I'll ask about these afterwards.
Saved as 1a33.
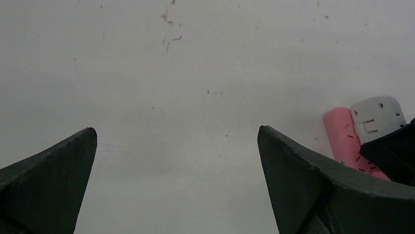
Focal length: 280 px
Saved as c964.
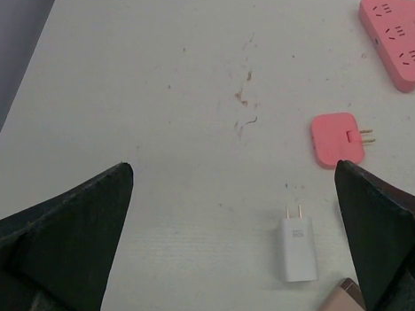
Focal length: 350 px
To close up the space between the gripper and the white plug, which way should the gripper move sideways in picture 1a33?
Right.
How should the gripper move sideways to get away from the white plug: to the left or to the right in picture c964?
Left.
